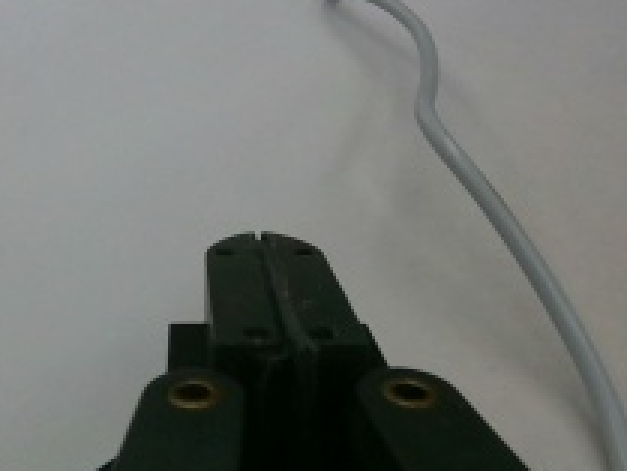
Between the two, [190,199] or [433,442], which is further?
[190,199]

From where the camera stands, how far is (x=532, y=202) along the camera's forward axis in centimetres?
28.4

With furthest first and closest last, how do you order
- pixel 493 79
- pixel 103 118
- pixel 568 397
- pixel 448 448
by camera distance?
1. pixel 493 79
2. pixel 103 118
3. pixel 568 397
4. pixel 448 448

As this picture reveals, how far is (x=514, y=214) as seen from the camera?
27.7 cm

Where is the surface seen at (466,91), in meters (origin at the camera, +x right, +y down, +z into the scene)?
(0.072, -0.070, 0.333)

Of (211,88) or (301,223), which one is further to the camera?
(211,88)

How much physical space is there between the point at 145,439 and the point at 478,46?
335 mm

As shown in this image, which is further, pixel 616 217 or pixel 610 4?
pixel 610 4

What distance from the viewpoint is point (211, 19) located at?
14.75 inches

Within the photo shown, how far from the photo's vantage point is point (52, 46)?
35.3 centimetres

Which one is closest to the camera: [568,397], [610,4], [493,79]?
[568,397]

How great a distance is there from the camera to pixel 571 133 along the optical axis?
314mm

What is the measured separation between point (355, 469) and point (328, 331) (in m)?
0.017

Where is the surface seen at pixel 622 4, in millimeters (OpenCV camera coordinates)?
(167, -127, 390)

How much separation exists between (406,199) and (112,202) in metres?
0.125

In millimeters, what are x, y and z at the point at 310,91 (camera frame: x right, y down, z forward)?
(-3, -72, 330)

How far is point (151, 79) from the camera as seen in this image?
13.13 inches

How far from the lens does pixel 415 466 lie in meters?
0.063

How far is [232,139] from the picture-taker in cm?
30.4

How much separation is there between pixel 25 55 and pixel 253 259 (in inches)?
11.66

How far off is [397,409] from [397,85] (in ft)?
0.923

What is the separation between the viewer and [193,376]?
0.075 meters

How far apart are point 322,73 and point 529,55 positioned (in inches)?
4.17
